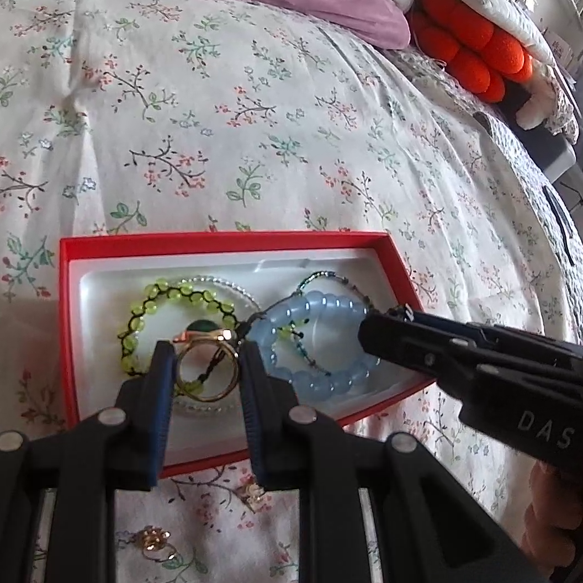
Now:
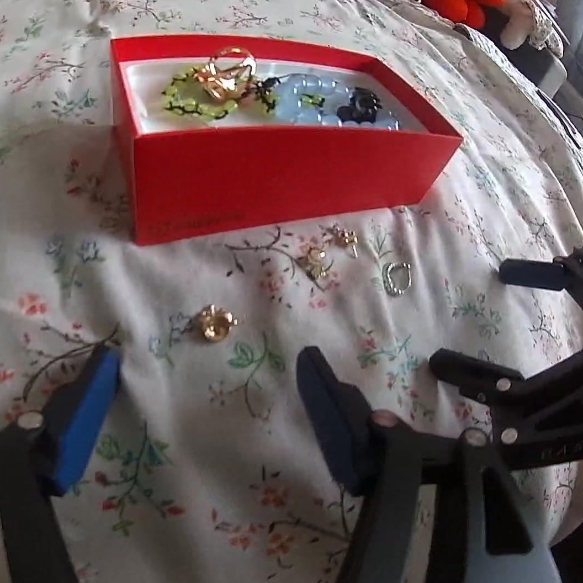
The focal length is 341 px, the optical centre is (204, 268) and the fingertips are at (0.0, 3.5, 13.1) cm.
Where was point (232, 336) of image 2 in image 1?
[167, 547]
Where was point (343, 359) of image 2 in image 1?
[256, 568]
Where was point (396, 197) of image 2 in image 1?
[356, 413]
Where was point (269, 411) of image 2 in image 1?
out of view
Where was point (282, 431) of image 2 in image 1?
out of view
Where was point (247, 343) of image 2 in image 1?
[179, 553]
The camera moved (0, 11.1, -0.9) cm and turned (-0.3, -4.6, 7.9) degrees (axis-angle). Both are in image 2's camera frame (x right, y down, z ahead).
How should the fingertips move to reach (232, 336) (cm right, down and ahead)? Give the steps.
Match in image 1: (167, 547)
Lens distortion: too large to triangulate
Depth by eye ≈ 13.2 cm
Right of the camera = (x - centre x) × depth / focal length = (232 - 204) × 13.2 / 341 = 1.1 cm
Down from the camera = (y - centre y) × depth / focal length = (336 - 268) × 13.2 / 341 = 2.6 cm
From the fingertips = (right, down, depth) - fingertips = (1.1, 2.6, 13.2) - (0.0, 3.5, 13.1) = (1.1, -0.9, 0.1) cm
Is that point where the fingertips would close? yes
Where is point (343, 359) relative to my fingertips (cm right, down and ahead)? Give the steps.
Match in image 1: (256, 568)
Lens distortion: too large to triangulate
Depth by eye ≈ 13.0 cm
Right of the camera ≈ 5.8 cm
Down from the camera ≈ 3.8 cm
From the fingertips = (right, down, depth) - fingertips = (5.8, 3.8, 13.0) - (0.0, 3.5, 13.1) = (5.8, 0.3, -0.1) cm
Is that point where the fingertips would close? no
